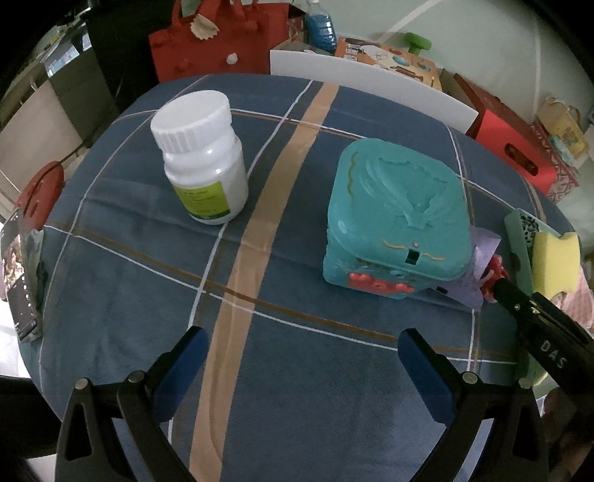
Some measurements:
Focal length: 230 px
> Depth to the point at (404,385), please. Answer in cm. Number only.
14.8
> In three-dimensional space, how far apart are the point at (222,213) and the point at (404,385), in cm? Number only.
20.2
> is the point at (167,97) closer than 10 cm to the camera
No.
